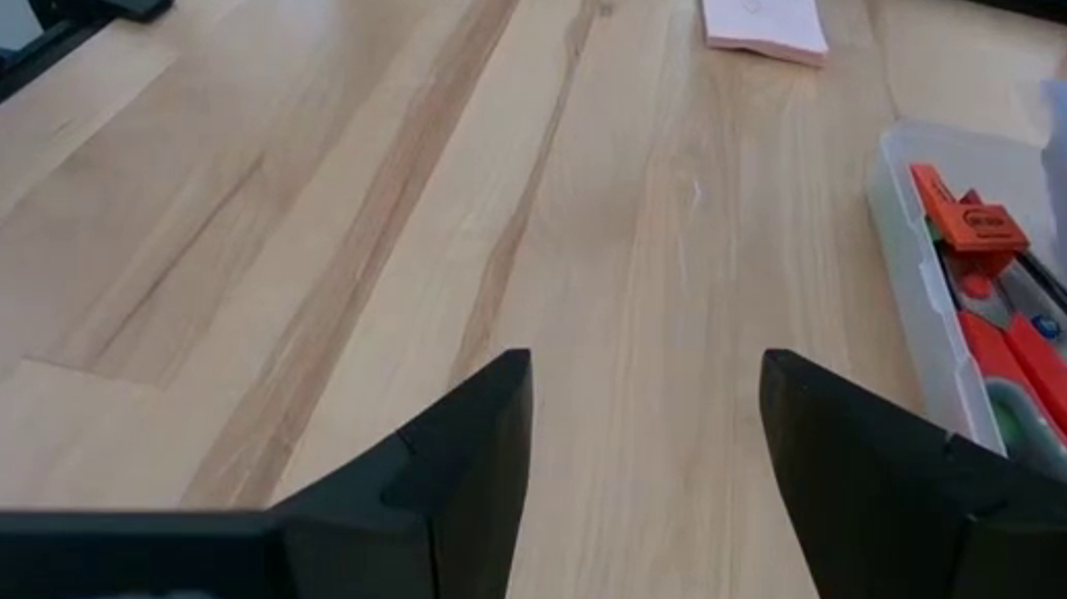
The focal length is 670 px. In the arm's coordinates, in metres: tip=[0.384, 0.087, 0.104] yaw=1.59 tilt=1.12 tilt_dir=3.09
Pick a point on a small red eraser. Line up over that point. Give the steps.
Small red eraser: pixel (971, 224)
Where the gripper would land: (562, 593)
Offset right in the image ≈ 0.172 m
Offset up in the image ≈ 0.148 m
Image right, in the arm's axes = (cos(yaw), sin(yaw)) = (cos(1.59), sin(1.59)) = (-0.019, 1.000)
Image up, in the arm's axes = (-sin(yaw), cos(yaw)) = (-1.000, -0.019)
Move = offset right × image right + offset up × image up = 0.172 × (-0.019, 1.000) + 0.148 × (-1.000, -0.019) = (-0.151, 0.169) m
Goal = tip + move = (0.384, 0.087) + (-0.151, 0.169) = (0.233, 0.256) m
Length of the move = √((-0.151)² + 0.169²) = 0.227 m
Lined up already (within 0.02 m)? 0.227 ≥ 0.02, so no
